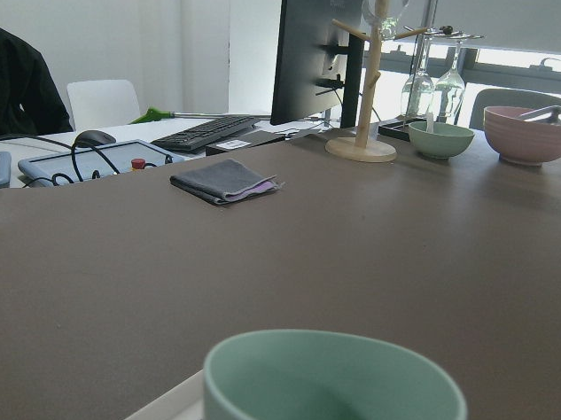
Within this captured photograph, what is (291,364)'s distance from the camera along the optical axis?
0.169 meters

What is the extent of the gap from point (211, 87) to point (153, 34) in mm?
486

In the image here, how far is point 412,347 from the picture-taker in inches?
13.18

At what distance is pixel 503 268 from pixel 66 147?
3.343 ft

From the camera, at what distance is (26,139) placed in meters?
1.120

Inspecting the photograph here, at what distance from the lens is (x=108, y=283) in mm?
387

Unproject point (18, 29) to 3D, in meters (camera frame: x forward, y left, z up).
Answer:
(2.074, 1.323, 0.910)

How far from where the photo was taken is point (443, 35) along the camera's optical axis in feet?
2.932

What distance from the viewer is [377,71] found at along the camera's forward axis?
79.6 cm

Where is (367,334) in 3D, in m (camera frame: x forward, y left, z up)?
(0.346, -0.073, -0.105)

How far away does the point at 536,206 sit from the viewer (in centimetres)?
65.4

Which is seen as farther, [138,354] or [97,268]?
[97,268]

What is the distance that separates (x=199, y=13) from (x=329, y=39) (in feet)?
5.019

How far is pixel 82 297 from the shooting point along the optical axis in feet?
1.201

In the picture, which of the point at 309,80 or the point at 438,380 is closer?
the point at 438,380

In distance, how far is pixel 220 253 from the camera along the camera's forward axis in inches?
17.80

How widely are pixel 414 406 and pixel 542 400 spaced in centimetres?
20.3

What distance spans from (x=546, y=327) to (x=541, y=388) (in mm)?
87

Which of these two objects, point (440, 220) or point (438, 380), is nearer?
point (438, 380)

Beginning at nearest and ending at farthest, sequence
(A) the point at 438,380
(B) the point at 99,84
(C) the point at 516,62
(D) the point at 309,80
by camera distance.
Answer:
(A) the point at 438,380 < (D) the point at 309,80 < (B) the point at 99,84 < (C) the point at 516,62

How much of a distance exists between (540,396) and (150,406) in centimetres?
27.3

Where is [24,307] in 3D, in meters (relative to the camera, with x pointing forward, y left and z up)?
(0.348, 0.217, -0.082)

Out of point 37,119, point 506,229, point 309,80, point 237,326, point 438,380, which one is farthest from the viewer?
point 37,119
